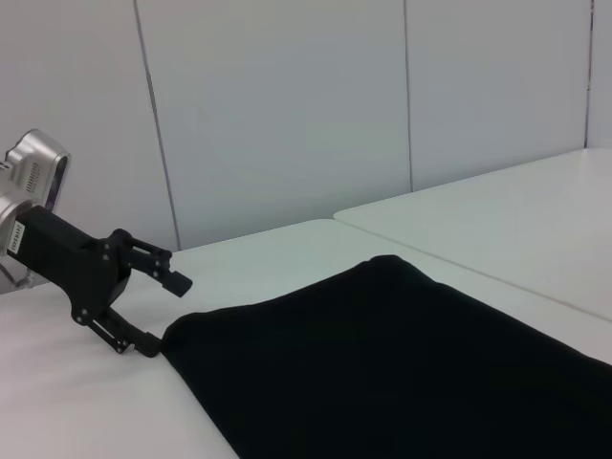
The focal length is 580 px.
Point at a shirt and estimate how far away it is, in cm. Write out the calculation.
Pixel: (402, 363)
Edges: (165, 357), (588, 357)
Span in the image = 588 - 165 = 423 px
Real span ~ 32.2 cm
Depth = focal length * real span / span in the image = 580 * 32.2 / 423 = 44.2 cm
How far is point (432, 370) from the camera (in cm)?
42.1
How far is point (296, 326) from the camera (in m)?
0.503
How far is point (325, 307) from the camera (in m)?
0.538
